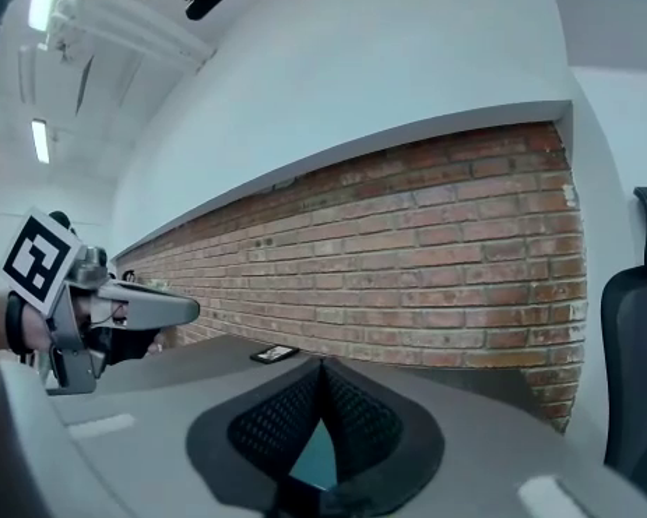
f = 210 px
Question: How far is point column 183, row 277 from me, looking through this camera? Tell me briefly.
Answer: About 129.2 cm from the camera.

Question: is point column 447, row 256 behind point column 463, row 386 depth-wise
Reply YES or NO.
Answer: YES

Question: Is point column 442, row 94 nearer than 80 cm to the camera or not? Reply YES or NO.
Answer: YES

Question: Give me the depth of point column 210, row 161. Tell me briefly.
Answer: Close to 92.6 cm.

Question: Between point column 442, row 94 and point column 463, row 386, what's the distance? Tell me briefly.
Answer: Close to 71.7 cm.

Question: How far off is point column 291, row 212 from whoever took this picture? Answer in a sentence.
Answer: Point column 291, row 212 sits about 80.4 cm away.

